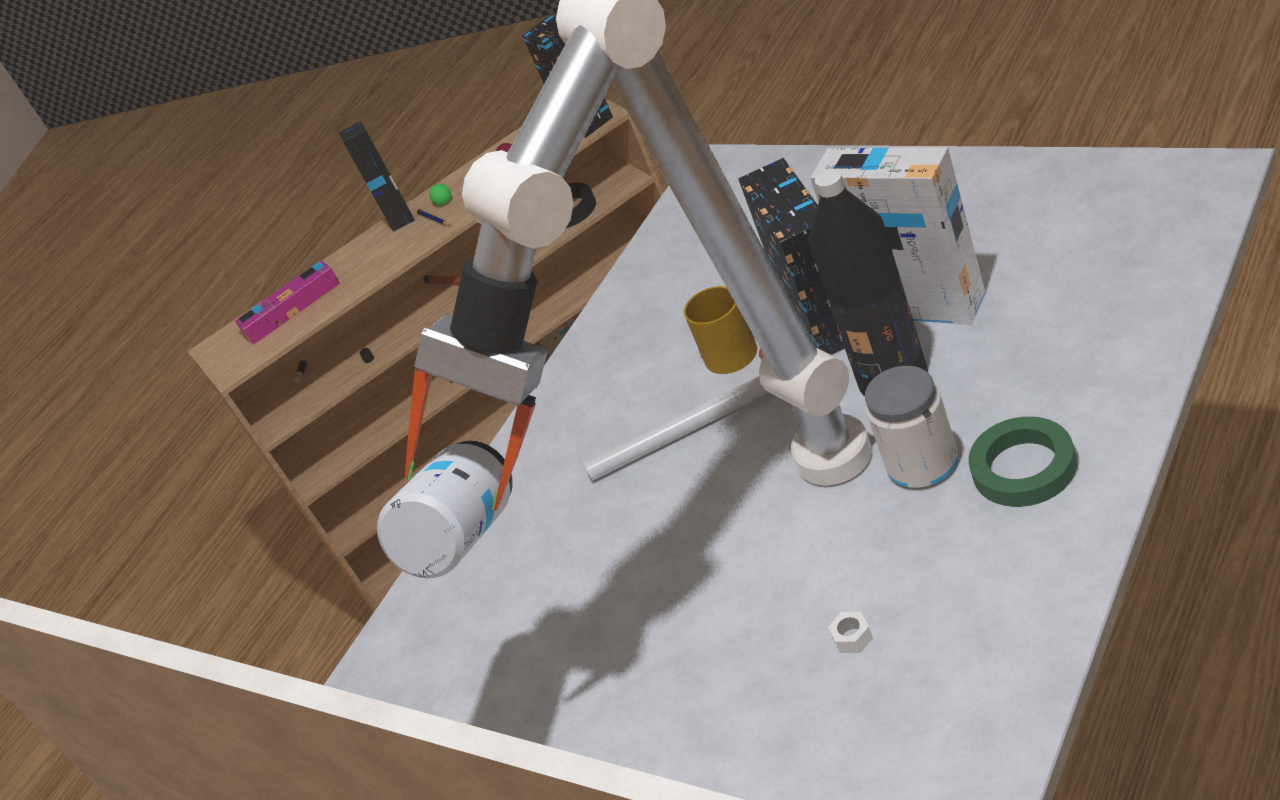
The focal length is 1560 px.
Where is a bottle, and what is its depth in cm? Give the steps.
Location: (862, 283)
Edge pixels: (825, 289), (896, 266)
Apparent size = sqrt((896 - 825)^2 + (289 - 266)^2) = 75 px
Real size: about 8.5 cm
Depth = focal length * real size / apparent size = 1560 * 8.5 / 75 = 176.8 cm
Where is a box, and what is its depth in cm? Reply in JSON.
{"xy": [789, 245], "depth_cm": 188.2}
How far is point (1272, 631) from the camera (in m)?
2.518
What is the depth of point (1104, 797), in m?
2.410
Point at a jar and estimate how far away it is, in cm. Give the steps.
Location: (911, 426)
Edge pixels: (891, 368), (930, 484)
Apparent size = sqrt((930 - 891)^2 + (484 - 368)^2) = 122 px
Real size: about 13.9 cm
Depth = focal length * real size / apparent size = 1560 * 13.9 / 122 = 177.7 cm
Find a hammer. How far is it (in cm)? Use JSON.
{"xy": [676, 427], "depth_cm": 196.7}
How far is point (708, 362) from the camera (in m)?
2.043
